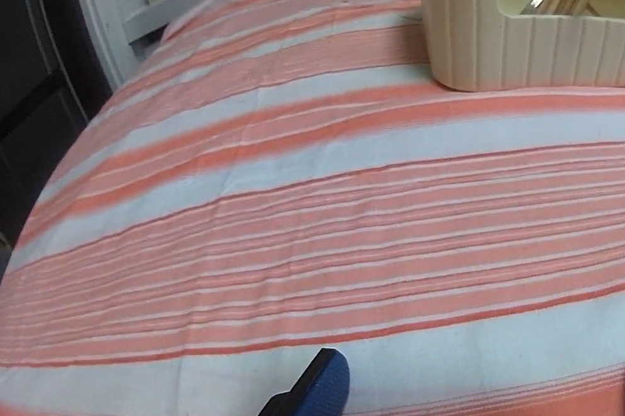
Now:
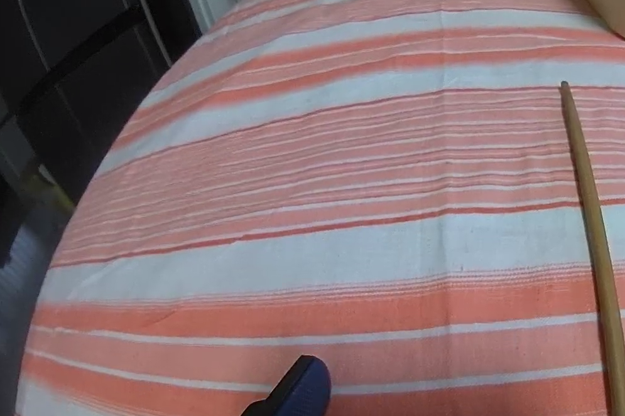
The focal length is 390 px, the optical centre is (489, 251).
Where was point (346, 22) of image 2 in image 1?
[185, 109]
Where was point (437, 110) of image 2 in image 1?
[209, 224]
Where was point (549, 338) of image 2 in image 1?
out of view
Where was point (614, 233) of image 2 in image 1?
hidden
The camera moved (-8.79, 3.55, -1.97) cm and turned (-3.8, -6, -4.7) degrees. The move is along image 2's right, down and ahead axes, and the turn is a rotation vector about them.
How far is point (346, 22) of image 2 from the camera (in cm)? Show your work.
In image 1: (185, 109)
Lens distortion: too large to triangulate
Depth ≈ 24.6 cm
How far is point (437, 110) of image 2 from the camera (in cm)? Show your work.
In image 1: (209, 224)
Lens distortion: too large to triangulate
Depth ≈ 17.8 cm
